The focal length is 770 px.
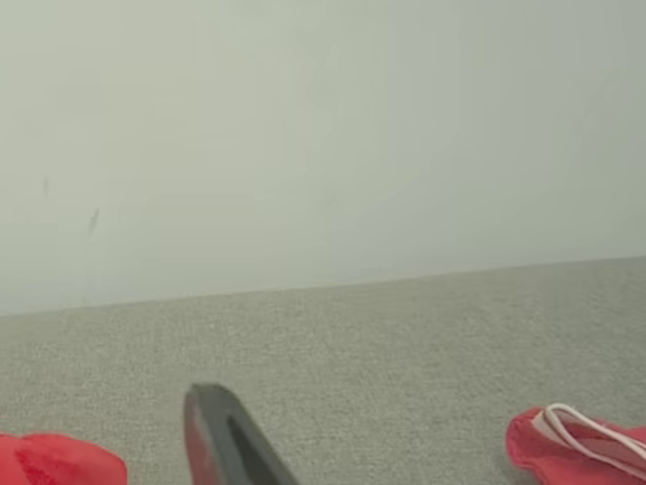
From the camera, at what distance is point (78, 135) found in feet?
1.770

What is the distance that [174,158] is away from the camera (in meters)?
0.561

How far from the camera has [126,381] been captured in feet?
1.159

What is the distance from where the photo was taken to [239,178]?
0.576 metres

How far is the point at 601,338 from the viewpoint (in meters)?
0.410

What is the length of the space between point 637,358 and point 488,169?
0.774ft

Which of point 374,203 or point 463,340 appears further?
point 374,203

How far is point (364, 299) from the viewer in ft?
1.441

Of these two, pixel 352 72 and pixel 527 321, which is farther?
pixel 352 72

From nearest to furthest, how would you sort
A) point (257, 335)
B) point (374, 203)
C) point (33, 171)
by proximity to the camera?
point (257, 335)
point (33, 171)
point (374, 203)

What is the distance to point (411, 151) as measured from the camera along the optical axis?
23.25 inches

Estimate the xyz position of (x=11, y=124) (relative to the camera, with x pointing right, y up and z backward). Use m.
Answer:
(-0.218, 0.089, -0.526)

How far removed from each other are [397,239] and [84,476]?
17.17 inches

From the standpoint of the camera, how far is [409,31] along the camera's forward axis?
1.830 feet

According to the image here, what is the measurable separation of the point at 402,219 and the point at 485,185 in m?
0.059

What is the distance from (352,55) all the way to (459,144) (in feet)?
0.329

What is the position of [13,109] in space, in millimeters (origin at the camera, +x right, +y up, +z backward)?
(-215, 99, -522)

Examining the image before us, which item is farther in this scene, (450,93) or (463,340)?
(450,93)

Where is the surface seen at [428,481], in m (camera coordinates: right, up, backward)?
(0.038, -0.088, -0.302)

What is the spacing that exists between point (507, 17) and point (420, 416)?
1.049 feet

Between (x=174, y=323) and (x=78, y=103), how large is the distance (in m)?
0.206

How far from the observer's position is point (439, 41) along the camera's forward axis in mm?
563

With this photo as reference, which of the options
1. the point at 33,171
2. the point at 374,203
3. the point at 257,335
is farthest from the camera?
the point at 374,203
